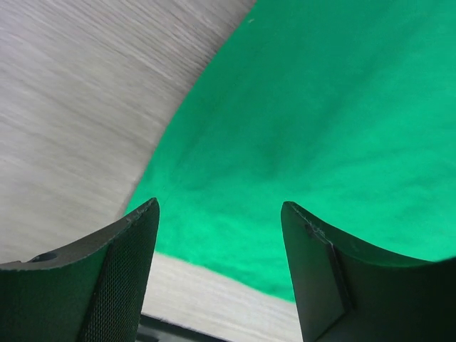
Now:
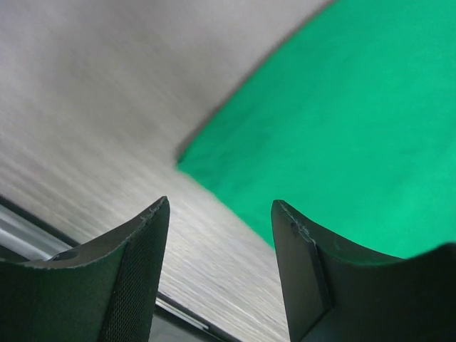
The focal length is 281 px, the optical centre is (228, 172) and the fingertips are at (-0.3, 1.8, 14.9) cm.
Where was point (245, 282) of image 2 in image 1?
[238, 309]
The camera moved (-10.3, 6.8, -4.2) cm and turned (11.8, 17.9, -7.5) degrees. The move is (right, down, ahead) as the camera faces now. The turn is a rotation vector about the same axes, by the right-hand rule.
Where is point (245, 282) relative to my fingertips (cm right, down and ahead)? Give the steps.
In image 1: (238, 309)
Lens distortion: small
Corrected for the turn = (238, 309) rotated by (-11.8, -17.9, 7.5) degrees = (117, 394)
Disparity in x = 117 - 245 = -128 px
Pixels from centre = 117 - 228 = -111 px
Depth = (focal length · move right - pixels from centre · move ahead) / disparity = (281 · (-10.3) - (-111) · (-4.2)) / (-128) = (-2894.3 - 466.2) / (-128) = -3360.5 / (-128) = 26.3 cm
Right of the camera = (x - centre x) · depth / focal length = (245 - 228) · 26.3 / 281 = 1.6 cm
Down from the camera = (y - centre y) · depth / focal length = (282 - 172) · 26.3 / 281 = 10.3 cm
From the fingertips = (right, down, depth) - fingertips = (1.6, 10.3, 26.3) - (-0.3, 1.8, 14.9) = (1.9, 8.5, 11.4) cm
If I closed now, would that point be between the fingertips? no
